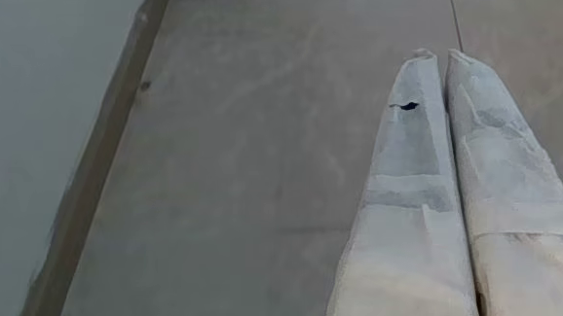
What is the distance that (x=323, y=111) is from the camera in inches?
43.21

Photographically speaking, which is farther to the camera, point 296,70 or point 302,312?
point 296,70

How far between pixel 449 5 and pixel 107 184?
721 millimetres

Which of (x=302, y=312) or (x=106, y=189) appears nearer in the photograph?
(x=302, y=312)

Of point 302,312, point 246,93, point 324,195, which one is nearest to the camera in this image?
point 302,312

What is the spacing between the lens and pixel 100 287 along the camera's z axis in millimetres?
935

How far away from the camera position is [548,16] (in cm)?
117.9

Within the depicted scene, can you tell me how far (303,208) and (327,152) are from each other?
0.378 feet

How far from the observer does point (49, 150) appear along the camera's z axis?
914 millimetres

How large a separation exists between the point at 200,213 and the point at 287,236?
143 mm

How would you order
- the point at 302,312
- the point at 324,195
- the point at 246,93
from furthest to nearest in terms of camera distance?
the point at 246,93 → the point at 324,195 → the point at 302,312

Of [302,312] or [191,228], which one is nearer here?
[302,312]

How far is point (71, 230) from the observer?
3.122ft

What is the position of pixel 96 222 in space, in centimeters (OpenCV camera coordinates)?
(-26.7, 9.3, 101.4)

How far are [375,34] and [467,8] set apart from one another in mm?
201

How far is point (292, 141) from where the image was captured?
1059 mm

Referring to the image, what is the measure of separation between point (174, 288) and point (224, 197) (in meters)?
0.157

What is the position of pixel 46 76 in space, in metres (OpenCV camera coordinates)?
(-0.311, -0.112, 0.913)

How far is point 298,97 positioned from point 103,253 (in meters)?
0.400

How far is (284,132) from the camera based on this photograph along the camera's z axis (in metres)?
1.076

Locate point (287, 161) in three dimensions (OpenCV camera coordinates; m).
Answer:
(0.013, 0.006, 1.031)

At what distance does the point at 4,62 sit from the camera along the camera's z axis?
0.815m

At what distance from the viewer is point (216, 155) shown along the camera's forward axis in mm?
1065
